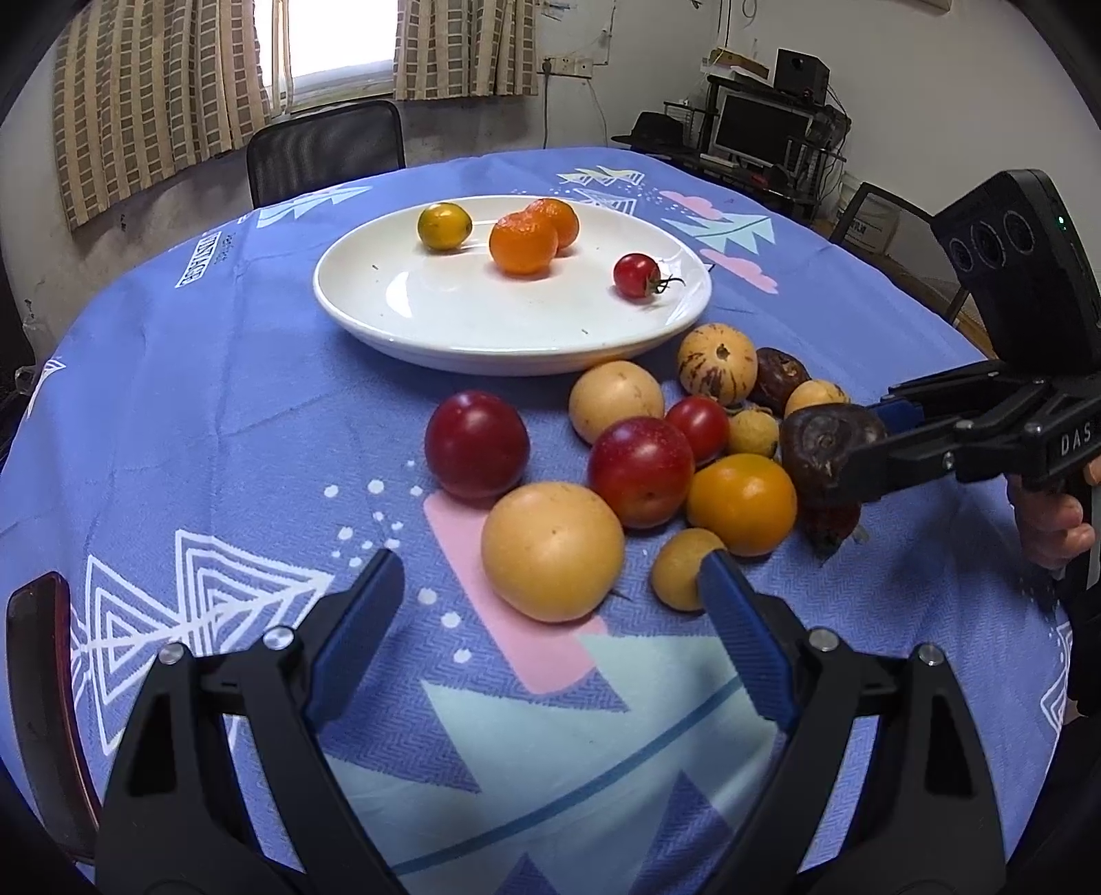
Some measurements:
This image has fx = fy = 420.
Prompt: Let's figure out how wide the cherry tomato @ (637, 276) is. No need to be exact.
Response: 3 centimeters.

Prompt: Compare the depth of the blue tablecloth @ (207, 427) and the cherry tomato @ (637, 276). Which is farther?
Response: The cherry tomato.

